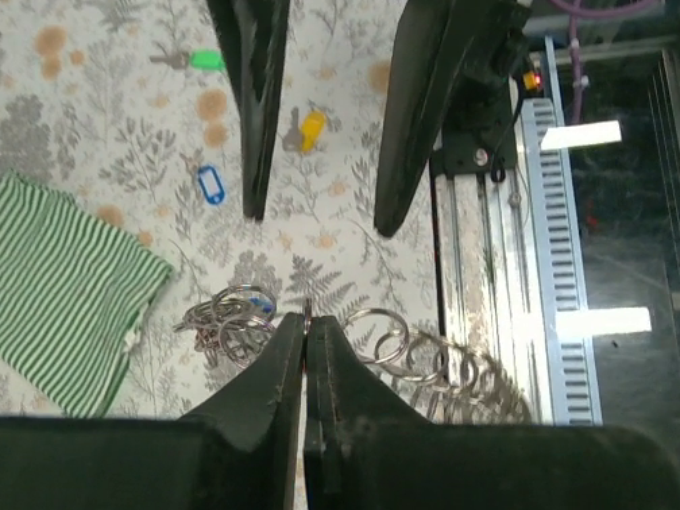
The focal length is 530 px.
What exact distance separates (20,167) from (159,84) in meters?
0.205

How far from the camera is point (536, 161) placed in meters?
0.528

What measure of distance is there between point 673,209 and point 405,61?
474 mm

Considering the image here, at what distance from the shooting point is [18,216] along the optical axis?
59.8cm

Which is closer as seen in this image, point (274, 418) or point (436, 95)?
point (274, 418)

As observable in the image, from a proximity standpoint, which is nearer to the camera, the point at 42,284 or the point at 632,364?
the point at 632,364

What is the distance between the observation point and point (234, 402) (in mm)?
81

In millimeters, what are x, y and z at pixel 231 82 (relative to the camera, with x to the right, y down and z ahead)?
(-29, -45, 136)

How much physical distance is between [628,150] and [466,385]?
27.5 cm

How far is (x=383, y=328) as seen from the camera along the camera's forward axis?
0.515m

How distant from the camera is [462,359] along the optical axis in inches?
19.34

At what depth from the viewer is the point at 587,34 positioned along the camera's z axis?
55.1cm

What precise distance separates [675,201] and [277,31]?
0.509 meters

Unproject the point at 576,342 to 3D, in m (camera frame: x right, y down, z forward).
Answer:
(0.214, 0.079, 0.484)

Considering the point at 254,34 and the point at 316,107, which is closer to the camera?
the point at 254,34

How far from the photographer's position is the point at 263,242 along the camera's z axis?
556 mm

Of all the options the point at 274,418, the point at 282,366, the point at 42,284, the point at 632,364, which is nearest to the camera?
the point at 274,418

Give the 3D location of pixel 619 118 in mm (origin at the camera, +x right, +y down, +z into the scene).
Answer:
(274, -135, 524)

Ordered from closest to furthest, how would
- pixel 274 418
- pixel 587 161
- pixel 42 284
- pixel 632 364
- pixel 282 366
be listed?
pixel 274 418 → pixel 282 366 → pixel 632 364 → pixel 587 161 → pixel 42 284

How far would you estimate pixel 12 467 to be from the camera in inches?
1.20

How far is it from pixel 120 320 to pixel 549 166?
1.517ft

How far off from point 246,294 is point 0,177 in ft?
1.210

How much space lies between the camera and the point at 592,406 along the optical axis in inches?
18.47
